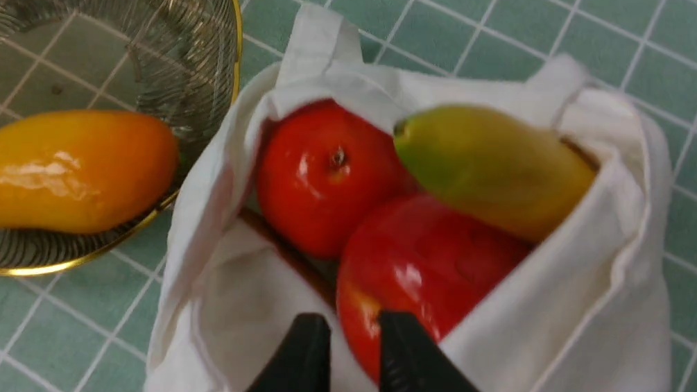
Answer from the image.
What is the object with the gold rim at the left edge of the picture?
It is a clear bowl with a gold rim.
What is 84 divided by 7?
It's 12
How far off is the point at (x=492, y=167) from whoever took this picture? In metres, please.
About 0.208m.
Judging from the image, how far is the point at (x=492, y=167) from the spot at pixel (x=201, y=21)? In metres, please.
About 0.226m.
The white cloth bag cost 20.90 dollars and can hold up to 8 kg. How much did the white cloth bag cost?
20.90 dollars
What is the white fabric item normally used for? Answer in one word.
Carrying
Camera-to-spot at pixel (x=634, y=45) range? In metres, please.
About 0.428m.
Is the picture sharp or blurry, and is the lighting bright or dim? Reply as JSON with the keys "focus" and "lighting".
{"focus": "blurry", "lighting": "dim"}
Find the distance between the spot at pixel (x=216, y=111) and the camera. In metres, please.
About 0.350m.
